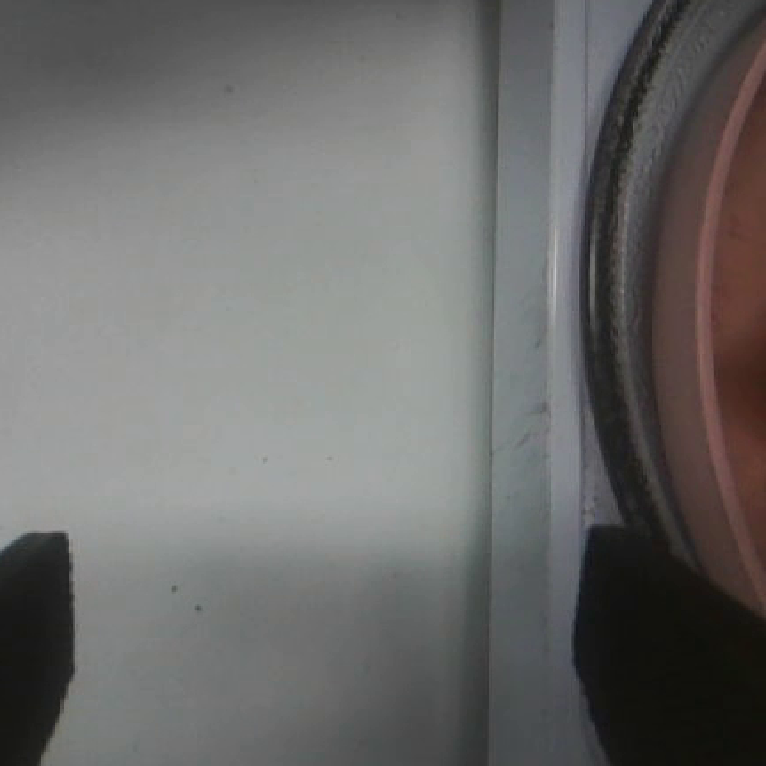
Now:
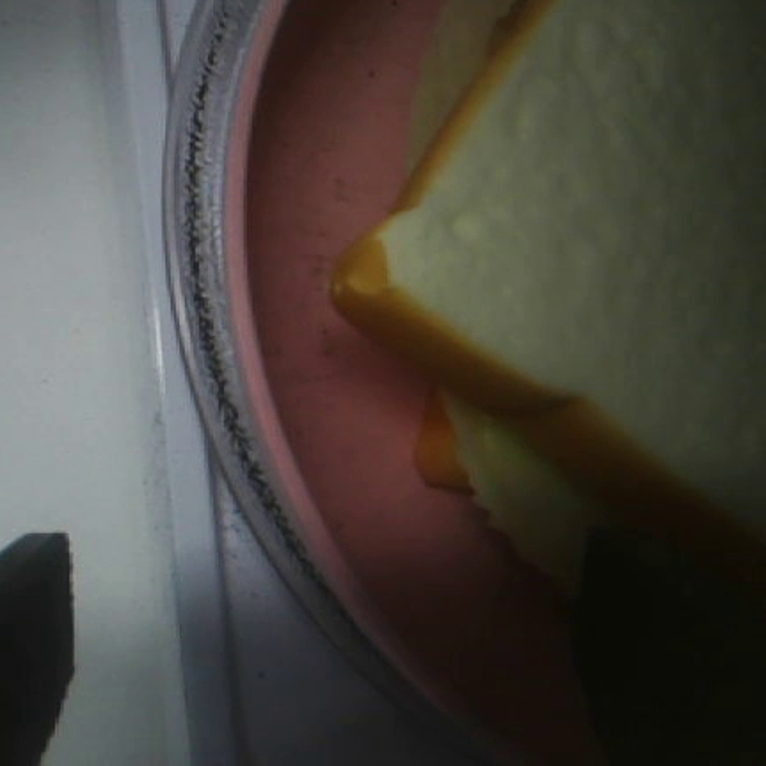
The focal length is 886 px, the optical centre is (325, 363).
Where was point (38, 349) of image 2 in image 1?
[403, 317]
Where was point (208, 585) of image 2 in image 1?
[577, 558]
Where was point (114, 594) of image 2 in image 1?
[441, 540]
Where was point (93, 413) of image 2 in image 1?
[440, 380]
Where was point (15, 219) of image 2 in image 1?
[396, 198]
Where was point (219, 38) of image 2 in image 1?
[662, 75]
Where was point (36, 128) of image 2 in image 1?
[422, 116]
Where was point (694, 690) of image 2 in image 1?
on the gripper
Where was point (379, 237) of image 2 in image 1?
out of view
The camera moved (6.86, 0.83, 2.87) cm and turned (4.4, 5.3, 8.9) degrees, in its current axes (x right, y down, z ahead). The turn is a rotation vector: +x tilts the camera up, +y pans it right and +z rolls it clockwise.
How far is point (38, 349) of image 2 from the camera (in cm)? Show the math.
Same point in image 1: (403, 317)
Lens distortion: small
With the camera's turn undone = (403, 317) rotated by (-4.4, -5.3, -8.9) degrees = (318, 380)
Shift in x = 318 - 38 = 280 px
Pixels from centre = 318 - 325 = -7 px
Depth = (focal length * move right - pixels from centre * move ahead) / shift = (886 * 6.86 - (-7) * 2.87) / 280 = (6077.96 - (-20.09)) / 280 = 6098.05 / 280 = 21.8 cm
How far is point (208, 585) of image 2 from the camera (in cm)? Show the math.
Same point in image 1: (577, 558)
Lens distortion: small
With the camera's turn undone = (577, 558) rotated by (-4.4, -5.3, -8.9) degrees = (526, 590)
Shift in x = 526 - 208 = 318 px
Pixels from centre = 526 - 325 = 201 px
Depth = (focal length * move right - pixels from centre * move ahead) / shift = (886 * 6.86 - 201 * 2.87) / 318 = (6077.96 - 576.87) / 318 = 5501.09 / 318 = 17.3 cm
